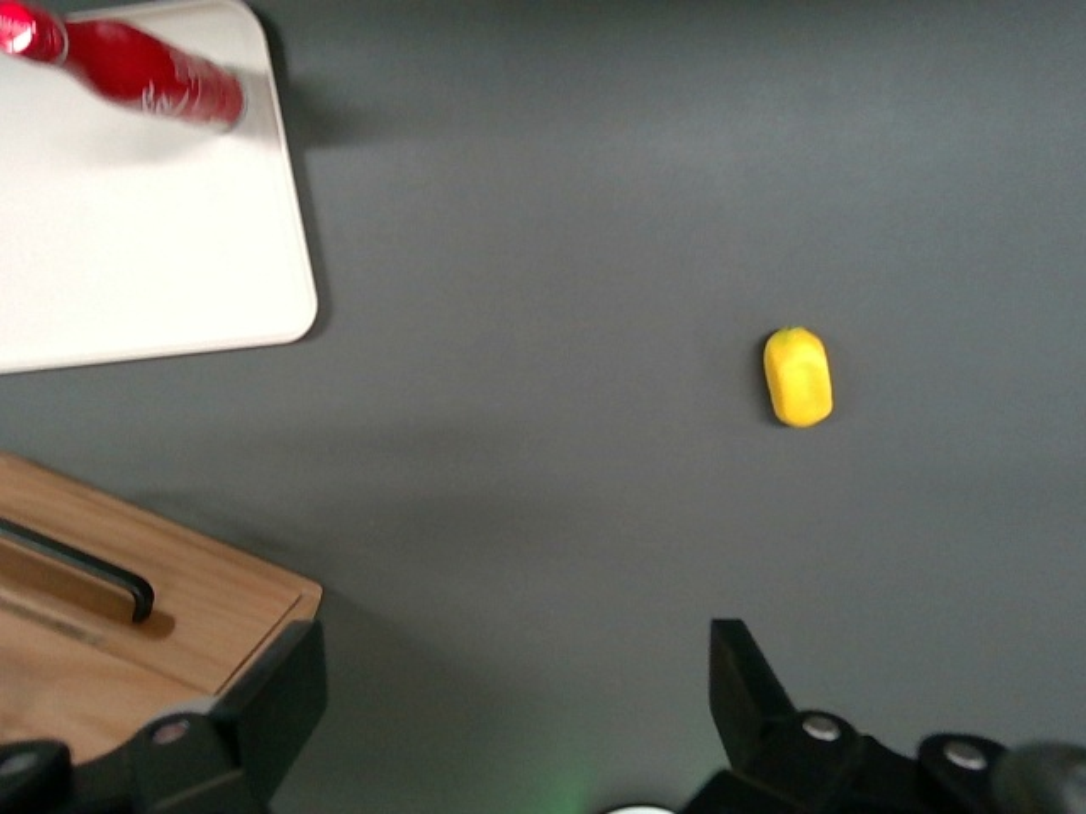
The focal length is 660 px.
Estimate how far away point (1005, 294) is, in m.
0.523
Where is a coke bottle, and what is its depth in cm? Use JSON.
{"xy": [150, 70], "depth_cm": 40.9}
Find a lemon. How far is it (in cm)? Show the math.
Location: (794, 375)
Opposite edges: (788, 326), (808, 426)
Apparent size = sqrt((808 - 788)^2 + (426 - 326)^2) = 102 px
Real size ≈ 8.1 cm
Distance from the camera = focal length * real size / apparent size = 660 * 8.1 / 102 = 52.4 cm
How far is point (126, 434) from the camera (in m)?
0.601
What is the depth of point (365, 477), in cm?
59.7
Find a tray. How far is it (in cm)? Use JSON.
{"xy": [153, 255], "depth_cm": 55.4}
